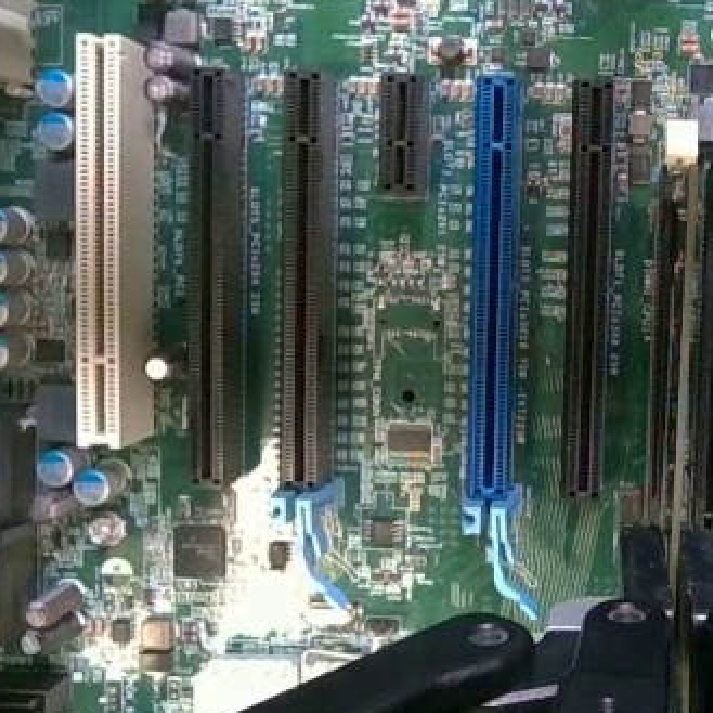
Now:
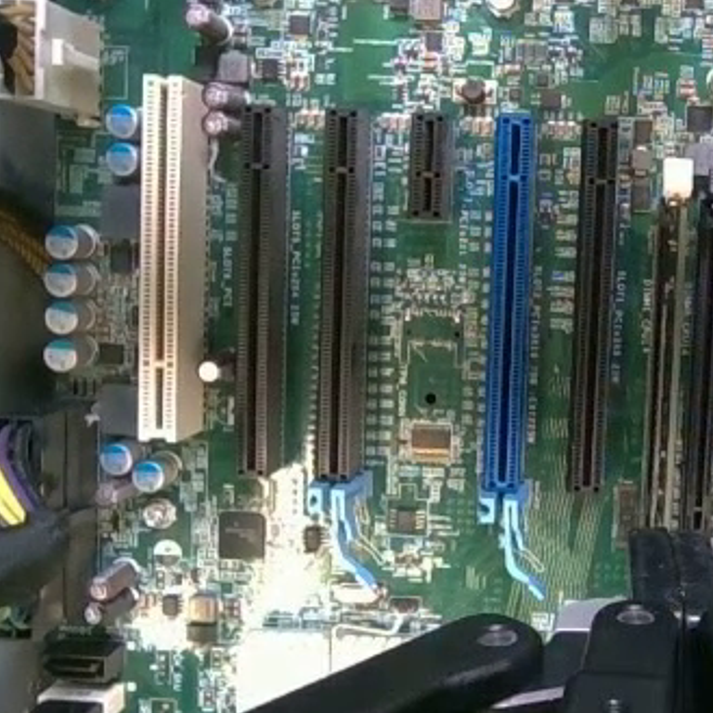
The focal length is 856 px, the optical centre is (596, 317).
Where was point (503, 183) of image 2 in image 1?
[485, 151]
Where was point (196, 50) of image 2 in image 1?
[139, 9]
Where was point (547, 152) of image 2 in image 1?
[534, 118]
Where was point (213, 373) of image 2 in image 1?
[161, 370]
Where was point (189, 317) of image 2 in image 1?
[135, 308]
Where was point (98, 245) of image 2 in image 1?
[33, 229]
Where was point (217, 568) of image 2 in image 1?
[173, 589]
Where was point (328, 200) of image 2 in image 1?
[289, 174]
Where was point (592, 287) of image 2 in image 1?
[587, 268]
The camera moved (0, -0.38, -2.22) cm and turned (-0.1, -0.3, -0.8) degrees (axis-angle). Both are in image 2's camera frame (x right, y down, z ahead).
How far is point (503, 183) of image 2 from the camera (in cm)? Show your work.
In image 1: (485, 151)
Lens distortion: small
Without the rotation = (485, 151) rotated by (0.1, 0.3, 0.8) degrees = (492, 148)
Disparity in y = 148 − 183 = -35 px
Pixels from centre = 148 − 317 = -169 px
Depth = (focal length × move down − pixels from centre × move ahead) ÷ disparity = (856 × (-0.38) − (-169) × (-2.22)) ÷ (-35) = (-325.28 − 375.18) ÷ (-35) = -700.46 ÷ (-35) = 20.0 cm
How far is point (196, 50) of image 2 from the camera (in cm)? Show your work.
In image 1: (139, 9)
Lens distortion: small
Without the rotation = (139, 9) rotated by (0.1, 0.3, 0.8) degrees = (149, 2)
Disparity in y = 2 − 50 = -48 px
Pixels from centre = 2 − 317 = -315 px
Depth = (focal length × move down − pixels from centre × move ahead) ÷ disparity = (856 × (-0.38) − (-315) × (-2.22)) ÷ (-48) = (-325.28 − 699.3) ÷ (-48) = -1024.58 ÷ (-48) = 21.3 cm
